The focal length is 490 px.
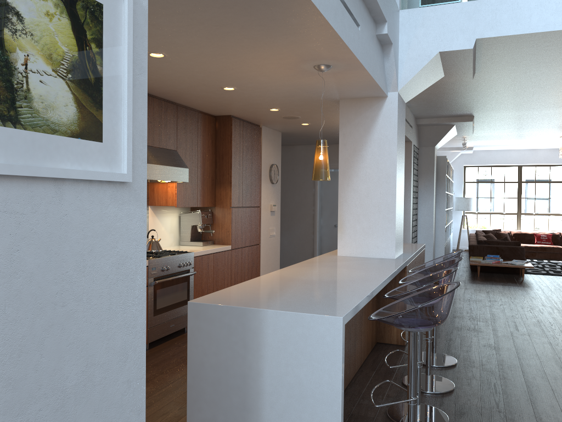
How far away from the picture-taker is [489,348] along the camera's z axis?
4807 millimetres

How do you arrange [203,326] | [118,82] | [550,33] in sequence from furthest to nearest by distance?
1. [550,33]
2. [203,326]
3. [118,82]

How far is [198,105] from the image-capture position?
5.54 m

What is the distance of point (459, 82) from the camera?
6321mm

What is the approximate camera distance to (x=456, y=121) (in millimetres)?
8913

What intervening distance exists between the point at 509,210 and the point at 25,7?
50.7ft

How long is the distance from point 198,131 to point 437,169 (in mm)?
6254

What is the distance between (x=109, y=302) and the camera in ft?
3.88

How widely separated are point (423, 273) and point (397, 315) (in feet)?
5.62

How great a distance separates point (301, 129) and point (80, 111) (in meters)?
6.34

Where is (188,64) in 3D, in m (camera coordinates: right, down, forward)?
(-0.73, -1.15, 3.83)

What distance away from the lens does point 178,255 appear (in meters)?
5.03

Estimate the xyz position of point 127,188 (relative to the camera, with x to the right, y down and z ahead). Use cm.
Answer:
(-39, -6, 124)

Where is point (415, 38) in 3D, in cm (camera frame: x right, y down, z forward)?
(133, -170, 481)

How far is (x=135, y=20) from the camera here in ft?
4.11

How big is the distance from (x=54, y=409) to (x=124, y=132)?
2.11 ft

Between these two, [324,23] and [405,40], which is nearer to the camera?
[324,23]

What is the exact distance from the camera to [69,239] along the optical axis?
1.06 m

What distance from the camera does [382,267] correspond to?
425 centimetres

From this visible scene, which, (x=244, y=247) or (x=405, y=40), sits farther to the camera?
(x=244, y=247)

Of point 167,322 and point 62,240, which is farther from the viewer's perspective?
point 167,322

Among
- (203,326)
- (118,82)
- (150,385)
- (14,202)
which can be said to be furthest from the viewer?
(150,385)

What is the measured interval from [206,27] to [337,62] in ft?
3.80
